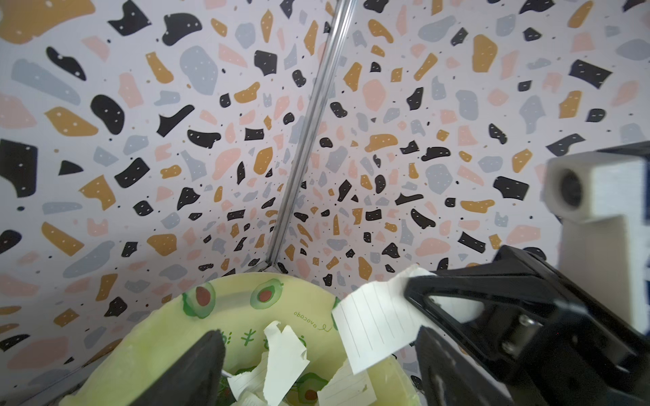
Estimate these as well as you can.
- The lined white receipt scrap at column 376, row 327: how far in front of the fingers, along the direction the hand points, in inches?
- approx. 1.5 inches
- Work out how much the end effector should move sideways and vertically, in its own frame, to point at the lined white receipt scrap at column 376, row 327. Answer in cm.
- 3.6 centimetres right, 4.3 centimetres down
